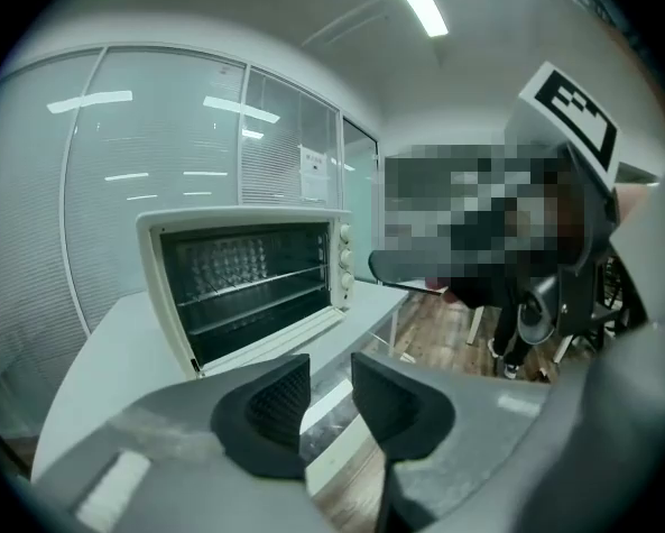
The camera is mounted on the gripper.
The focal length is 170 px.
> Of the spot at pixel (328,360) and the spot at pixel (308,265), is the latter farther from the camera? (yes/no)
yes
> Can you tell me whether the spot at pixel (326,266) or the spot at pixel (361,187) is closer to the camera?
spot at pixel (326,266)
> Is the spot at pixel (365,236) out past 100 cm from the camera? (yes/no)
yes
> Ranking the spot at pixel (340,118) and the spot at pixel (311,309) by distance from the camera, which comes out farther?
spot at pixel (340,118)
